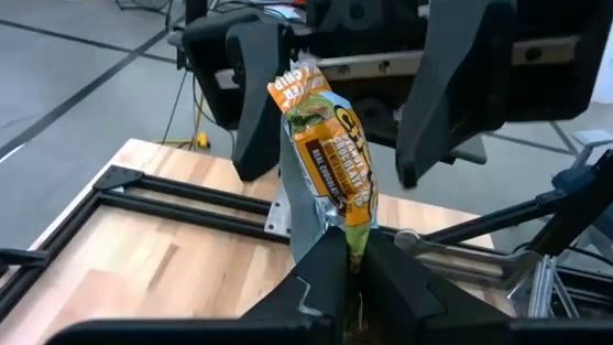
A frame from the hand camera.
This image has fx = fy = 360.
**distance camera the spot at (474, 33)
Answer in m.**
approx. 0.12 meters

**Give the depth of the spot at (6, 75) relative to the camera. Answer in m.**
approx. 2.32 meters

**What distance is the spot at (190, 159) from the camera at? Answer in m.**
approx. 0.72 meters

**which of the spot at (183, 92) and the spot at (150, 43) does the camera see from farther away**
the spot at (150, 43)

